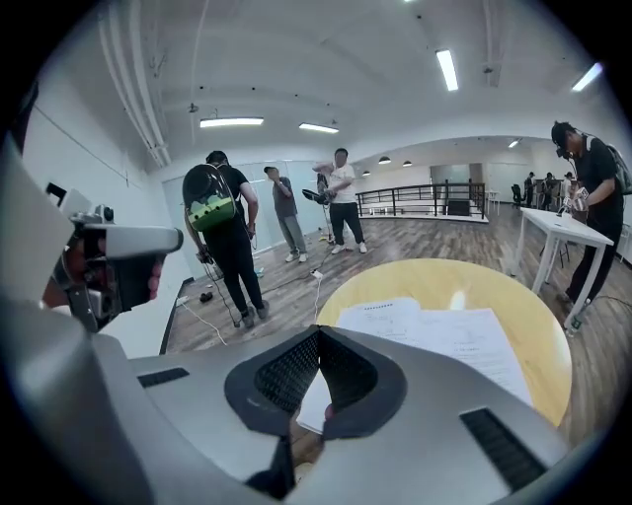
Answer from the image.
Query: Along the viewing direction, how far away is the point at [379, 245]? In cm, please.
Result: Looks like 268.7 cm.
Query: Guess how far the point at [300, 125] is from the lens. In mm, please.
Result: 2802 mm from the camera.
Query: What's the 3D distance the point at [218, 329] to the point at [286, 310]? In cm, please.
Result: Just about 79.8 cm.
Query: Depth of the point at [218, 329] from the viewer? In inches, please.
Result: 53.1 in, roughly.
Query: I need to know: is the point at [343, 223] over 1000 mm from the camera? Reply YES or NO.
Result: YES
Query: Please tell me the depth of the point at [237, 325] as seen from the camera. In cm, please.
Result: Depth: 136.2 cm.
